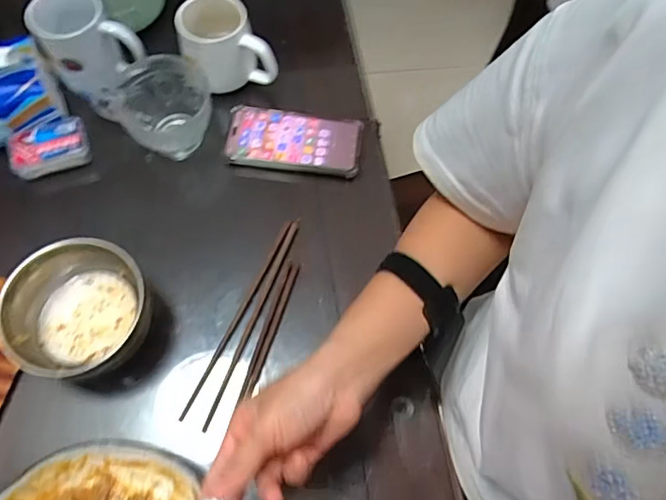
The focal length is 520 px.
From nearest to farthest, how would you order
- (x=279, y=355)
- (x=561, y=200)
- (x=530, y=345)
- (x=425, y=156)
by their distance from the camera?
(x=561, y=200), (x=530, y=345), (x=425, y=156), (x=279, y=355)

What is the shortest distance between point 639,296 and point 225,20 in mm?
608

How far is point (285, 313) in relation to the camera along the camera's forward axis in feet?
1.873

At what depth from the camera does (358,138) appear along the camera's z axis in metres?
0.651

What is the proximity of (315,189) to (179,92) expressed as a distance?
0.207m

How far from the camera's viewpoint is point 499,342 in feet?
1.168

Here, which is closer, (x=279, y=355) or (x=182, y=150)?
(x=279, y=355)

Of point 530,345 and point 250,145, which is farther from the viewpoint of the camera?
point 250,145

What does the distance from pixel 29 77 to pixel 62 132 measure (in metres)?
0.068

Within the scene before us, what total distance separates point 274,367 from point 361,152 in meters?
0.287

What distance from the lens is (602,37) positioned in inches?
9.41

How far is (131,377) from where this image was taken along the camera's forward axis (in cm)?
58.3

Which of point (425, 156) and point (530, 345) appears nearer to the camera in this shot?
point (530, 345)

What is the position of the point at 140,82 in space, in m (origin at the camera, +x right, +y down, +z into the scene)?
(-0.233, -0.203, 0.634)

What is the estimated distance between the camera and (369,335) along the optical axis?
0.390 metres

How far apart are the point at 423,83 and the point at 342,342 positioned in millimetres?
1499

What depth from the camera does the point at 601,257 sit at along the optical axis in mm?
247

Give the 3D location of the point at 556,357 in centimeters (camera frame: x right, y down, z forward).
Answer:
(11.9, 5.7, 27.7)

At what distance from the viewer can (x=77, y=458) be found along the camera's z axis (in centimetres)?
46.6

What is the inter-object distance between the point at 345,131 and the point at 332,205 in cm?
9.9

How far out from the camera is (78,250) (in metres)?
0.516

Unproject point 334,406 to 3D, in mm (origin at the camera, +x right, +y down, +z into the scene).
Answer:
(1, 112, 376)

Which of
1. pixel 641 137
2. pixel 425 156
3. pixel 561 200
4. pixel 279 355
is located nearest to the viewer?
pixel 641 137
